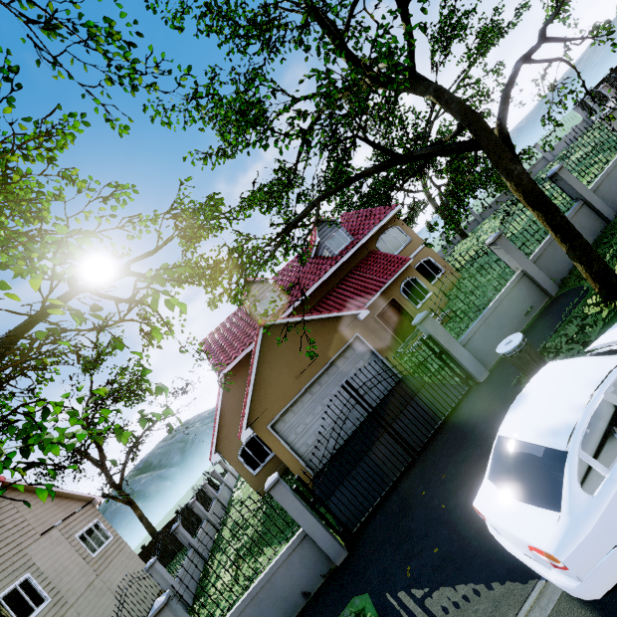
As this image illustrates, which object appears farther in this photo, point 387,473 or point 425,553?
point 387,473

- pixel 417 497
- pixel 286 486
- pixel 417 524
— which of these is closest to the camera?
pixel 417 524

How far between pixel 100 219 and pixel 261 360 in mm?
7506

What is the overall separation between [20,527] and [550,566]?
62.8 feet

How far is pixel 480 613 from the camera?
4.31 m

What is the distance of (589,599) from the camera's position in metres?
3.23

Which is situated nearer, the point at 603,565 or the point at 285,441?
the point at 603,565

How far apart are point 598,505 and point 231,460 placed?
54.8 ft

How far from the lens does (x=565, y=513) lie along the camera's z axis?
11.1 feet

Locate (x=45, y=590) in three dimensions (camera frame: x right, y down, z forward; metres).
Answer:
(-10.28, 11.03, 12.39)

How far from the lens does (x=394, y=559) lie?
618 cm

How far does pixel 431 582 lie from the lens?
520cm

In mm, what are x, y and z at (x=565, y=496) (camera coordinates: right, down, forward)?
(2811, 2052, 3443)

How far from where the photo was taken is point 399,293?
18.0m

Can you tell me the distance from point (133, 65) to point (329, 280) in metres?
14.2

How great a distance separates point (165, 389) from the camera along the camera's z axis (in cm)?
301

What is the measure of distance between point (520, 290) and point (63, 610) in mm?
20414

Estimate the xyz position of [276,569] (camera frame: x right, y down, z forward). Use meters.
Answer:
(-0.75, 6.05, 7.32)

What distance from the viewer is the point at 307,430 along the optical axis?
40.2ft

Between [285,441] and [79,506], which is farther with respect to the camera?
[79,506]

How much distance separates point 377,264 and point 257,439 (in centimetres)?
1224

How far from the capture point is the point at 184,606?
40.4ft

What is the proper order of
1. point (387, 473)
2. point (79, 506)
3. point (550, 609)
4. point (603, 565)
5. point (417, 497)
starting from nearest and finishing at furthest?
point (603, 565), point (550, 609), point (417, 497), point (387, 473), point (79, 506)
